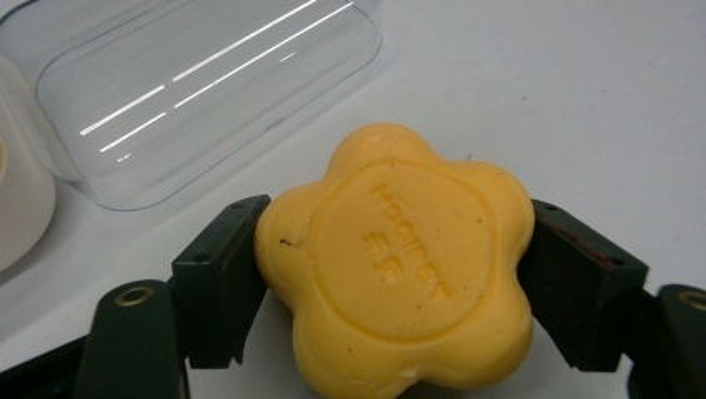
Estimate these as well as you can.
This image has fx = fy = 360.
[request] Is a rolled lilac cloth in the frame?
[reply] no
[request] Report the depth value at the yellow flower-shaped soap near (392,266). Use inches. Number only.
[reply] 3.0
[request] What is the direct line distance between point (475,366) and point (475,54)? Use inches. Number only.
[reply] 7.5
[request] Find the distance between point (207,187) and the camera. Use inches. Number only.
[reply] 6.8
